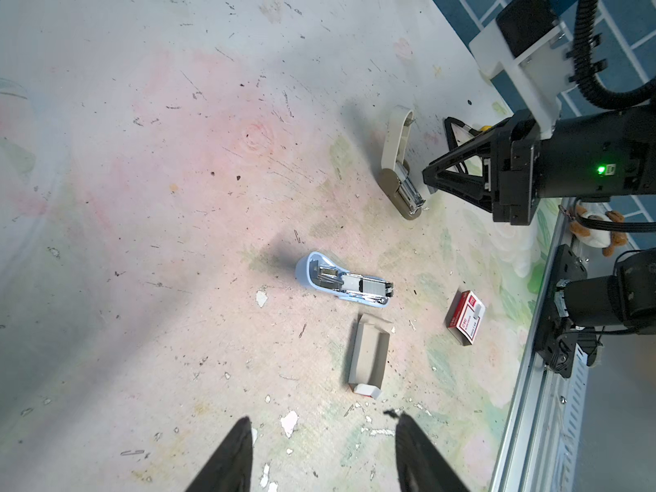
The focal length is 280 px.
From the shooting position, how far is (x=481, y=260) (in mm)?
369

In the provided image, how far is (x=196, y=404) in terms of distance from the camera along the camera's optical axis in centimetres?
18.5

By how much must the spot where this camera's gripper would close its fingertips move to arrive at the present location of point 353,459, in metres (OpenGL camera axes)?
(0.024, -0.111, -0.132)

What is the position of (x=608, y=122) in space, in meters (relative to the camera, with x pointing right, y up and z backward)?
(0.187, 0.076, -0.196)

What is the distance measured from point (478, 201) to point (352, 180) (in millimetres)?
124

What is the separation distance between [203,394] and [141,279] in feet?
0.29

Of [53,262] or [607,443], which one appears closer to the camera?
[53,262]

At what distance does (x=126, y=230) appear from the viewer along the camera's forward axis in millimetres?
197

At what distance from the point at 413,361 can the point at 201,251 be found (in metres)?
0.22

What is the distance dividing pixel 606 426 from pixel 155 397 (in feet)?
1.96

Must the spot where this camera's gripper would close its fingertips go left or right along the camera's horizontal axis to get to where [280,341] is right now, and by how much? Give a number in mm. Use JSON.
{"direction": "left", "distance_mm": 37}

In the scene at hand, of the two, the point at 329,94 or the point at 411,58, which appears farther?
the point at 411,58

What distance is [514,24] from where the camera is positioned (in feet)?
0.63

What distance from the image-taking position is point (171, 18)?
0.859 ft

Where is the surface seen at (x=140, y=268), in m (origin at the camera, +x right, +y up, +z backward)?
(-0.134, -0.015, -0.194)

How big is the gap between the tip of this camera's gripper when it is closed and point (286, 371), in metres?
0.14

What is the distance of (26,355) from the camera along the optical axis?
155 mm

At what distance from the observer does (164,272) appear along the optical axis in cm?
20.0

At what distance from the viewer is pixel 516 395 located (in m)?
0.33

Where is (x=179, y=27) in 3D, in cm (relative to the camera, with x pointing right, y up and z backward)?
(-13.5, 18.3, -26.3)

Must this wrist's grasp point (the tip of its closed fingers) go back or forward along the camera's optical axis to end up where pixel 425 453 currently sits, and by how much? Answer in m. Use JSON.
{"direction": "back", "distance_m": 0.019}

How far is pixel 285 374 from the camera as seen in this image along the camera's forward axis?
8.53 inches

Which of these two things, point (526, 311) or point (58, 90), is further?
point (526, 311)

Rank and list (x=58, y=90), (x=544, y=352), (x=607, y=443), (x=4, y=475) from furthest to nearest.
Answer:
1. (x=607, y=443)
2. (x=544, y=352)
3. (x=58, y=90)
4. (x=4, y=475)

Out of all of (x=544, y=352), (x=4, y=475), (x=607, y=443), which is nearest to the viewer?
(x=4, y=475)

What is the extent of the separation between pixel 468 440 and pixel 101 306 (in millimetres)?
352

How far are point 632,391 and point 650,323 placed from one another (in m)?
0.27
